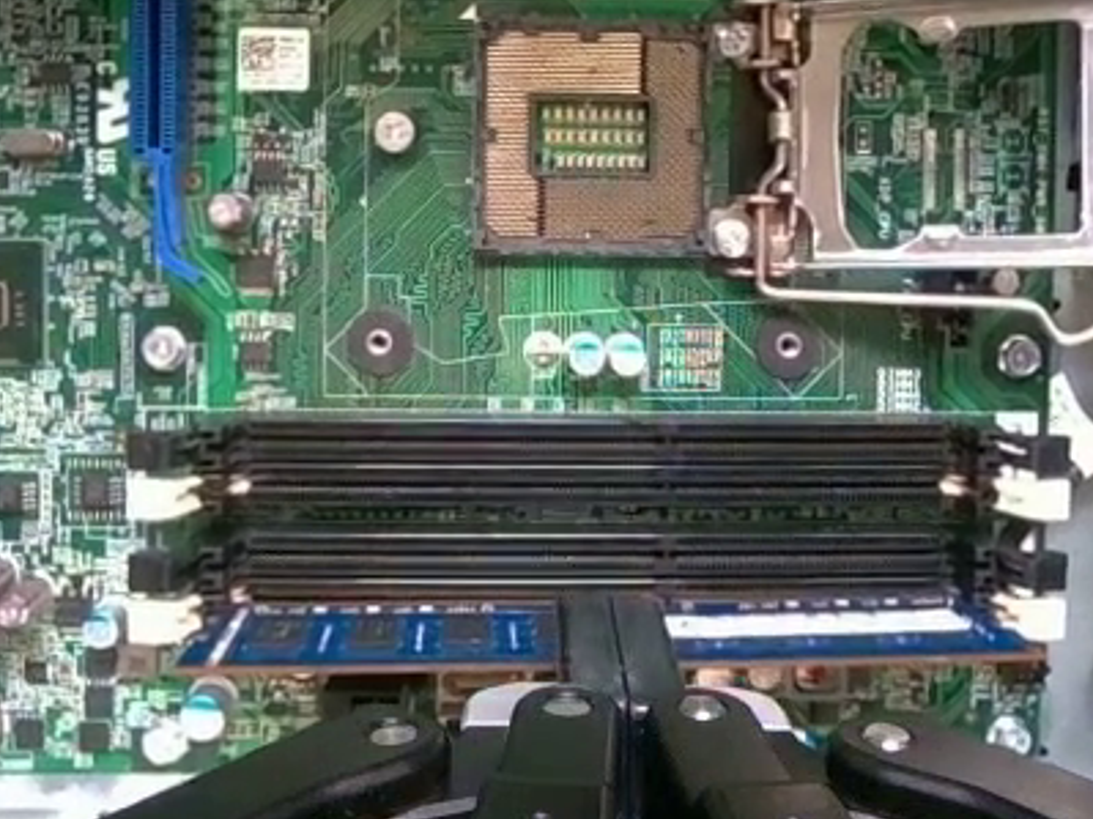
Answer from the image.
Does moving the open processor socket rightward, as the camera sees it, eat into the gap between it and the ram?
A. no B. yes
A.
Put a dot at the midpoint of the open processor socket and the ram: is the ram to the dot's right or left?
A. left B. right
A.
